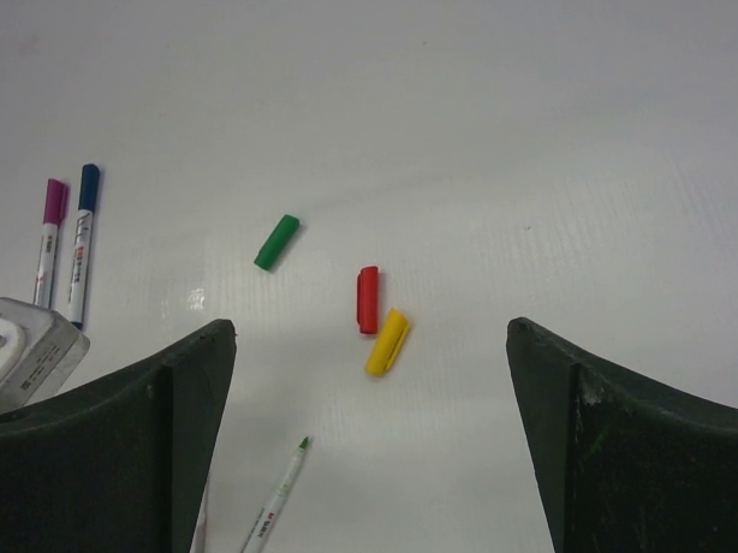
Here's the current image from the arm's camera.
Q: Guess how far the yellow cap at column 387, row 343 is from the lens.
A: roughly 28.4 cm
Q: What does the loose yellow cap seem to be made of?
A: It looks like plastic.
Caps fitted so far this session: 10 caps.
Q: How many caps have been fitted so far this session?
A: 10 caps.
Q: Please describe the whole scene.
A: Several white-bodied marker pens and some loose, brightly coloured caps are spread over a pale, smooth surface. Two dark gripper fingers reach in from the lower corners, and part of a whitish object shows at the left edge.
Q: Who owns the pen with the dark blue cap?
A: The photo can't tell me that.
